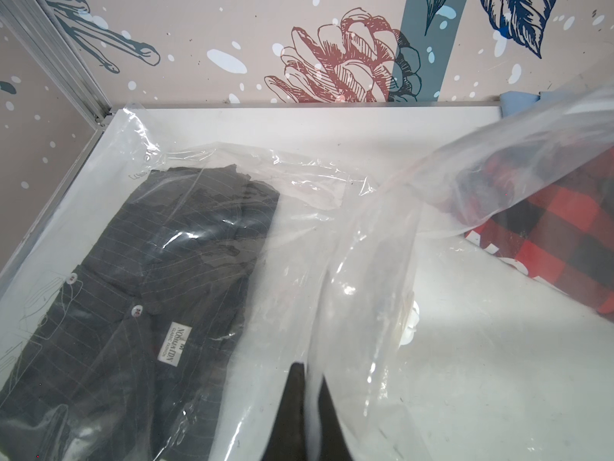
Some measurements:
**Question:** What is the depth value of the dark striped shirt at [143, 299]? Answer in cm.
**Answer:** roughly 27.9 centimetres

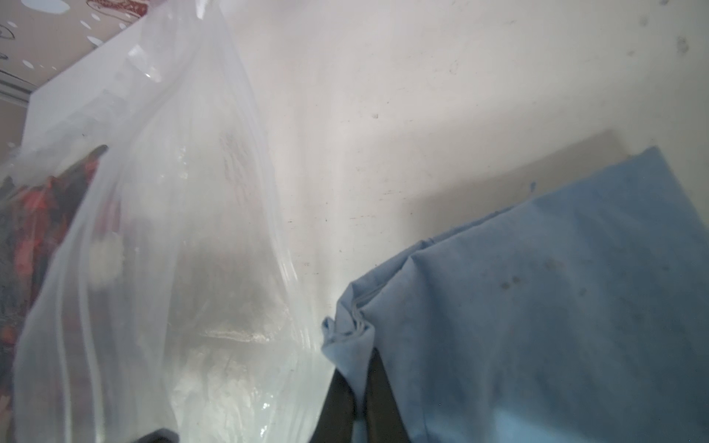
**Question:** What is the depth value of pixel [396, 395]? Answer in cm.
**Answer:** roughly 10.0 centimetres

